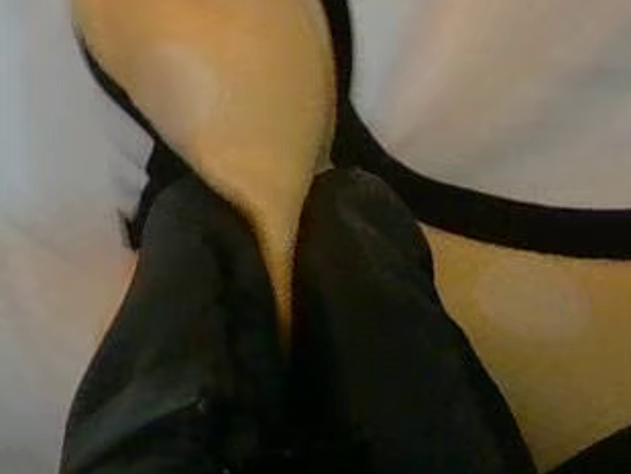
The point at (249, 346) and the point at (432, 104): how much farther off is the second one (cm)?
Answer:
Approx. 3.8 centimeters
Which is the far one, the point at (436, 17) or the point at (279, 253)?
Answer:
The point at (436, 17)
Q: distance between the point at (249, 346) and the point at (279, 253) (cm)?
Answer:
Approx. 1.4 centimeters
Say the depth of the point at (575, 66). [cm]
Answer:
Approx. 9.7 centimeters
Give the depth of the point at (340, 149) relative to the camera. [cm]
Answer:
Approx. 10.4 centimeters
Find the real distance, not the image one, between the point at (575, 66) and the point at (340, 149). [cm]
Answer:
Approx. 2.8 centimeters
